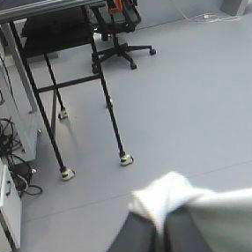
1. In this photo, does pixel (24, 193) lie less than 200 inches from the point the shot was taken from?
yep
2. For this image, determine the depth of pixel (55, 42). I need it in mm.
2283
